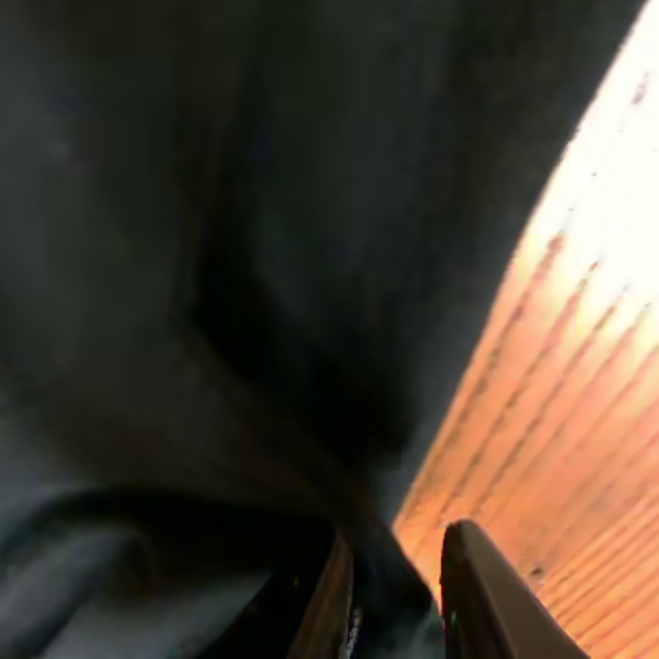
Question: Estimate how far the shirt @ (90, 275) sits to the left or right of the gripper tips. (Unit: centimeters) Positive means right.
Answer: -5.2

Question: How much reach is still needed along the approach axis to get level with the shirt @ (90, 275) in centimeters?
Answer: 2.3

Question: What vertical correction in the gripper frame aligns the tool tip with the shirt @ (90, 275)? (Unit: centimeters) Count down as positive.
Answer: -3.7

